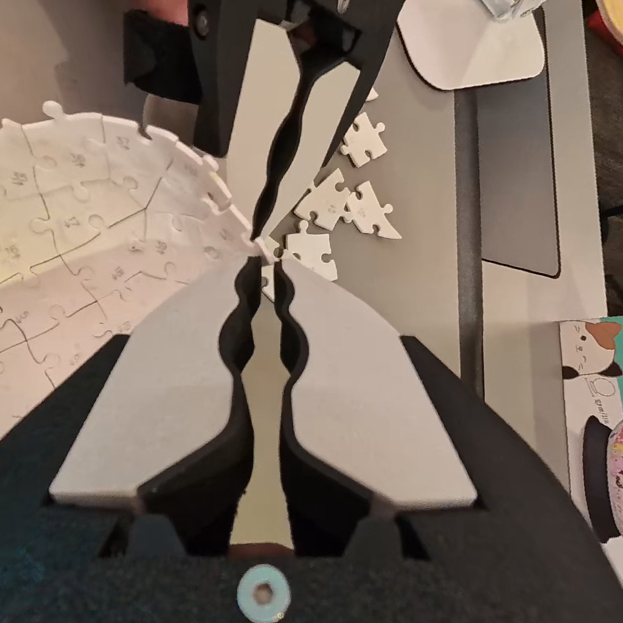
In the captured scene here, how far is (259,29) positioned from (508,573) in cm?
13.6

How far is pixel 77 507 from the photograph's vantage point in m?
0.059

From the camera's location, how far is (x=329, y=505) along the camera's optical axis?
7.1 centimetres

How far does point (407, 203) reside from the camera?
284mm

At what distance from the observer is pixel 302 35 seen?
0.161m

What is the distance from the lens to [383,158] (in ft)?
0.910

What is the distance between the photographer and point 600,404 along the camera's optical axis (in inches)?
12.89

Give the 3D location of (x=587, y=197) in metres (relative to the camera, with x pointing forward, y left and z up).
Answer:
(0.403, -0.239, 0.103)

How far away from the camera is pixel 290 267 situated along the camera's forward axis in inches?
4.64

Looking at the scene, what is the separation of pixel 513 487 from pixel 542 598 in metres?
0.015

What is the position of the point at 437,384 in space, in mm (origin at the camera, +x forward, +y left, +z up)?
(86, -24, -14)

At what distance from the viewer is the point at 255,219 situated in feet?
0.562

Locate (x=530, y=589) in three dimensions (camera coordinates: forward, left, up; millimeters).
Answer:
(58, -27, -34)

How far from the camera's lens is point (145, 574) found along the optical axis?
5.0cm
